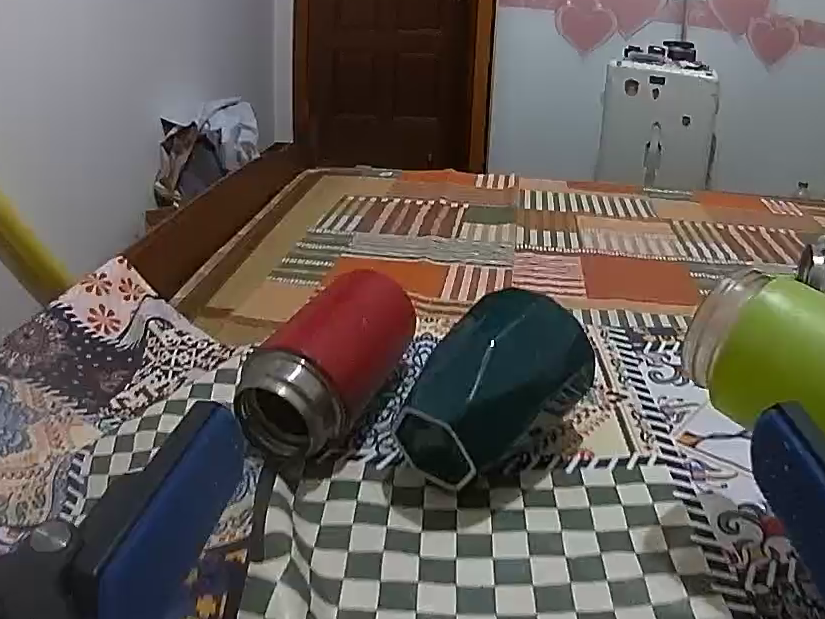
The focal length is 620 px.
<question>What is the longest dimension of the dark green cup at [511, 365]?</question>
<answer>9.9 cm or so.</answer>
<question>Can you estimate how wide the dark green cup at [511, 365] actually is?</question>
<answer>roughly 6.2 cm</answer>
<question>Any idea how far the dark green cup at [511, 365] is from the green bottle at [767, 338]?</question>
<answer>That's roughly 10.8 cm.</answer>
